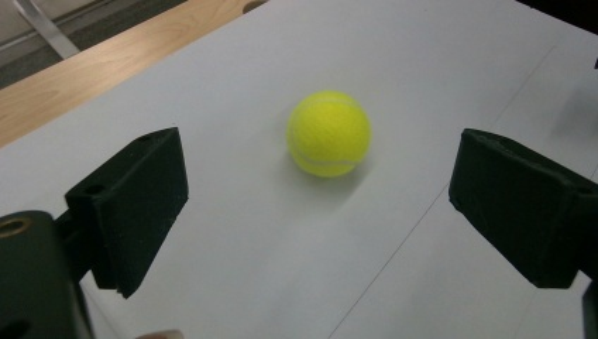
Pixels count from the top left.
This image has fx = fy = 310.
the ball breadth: 62 millimeters
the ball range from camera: 215 millimeters
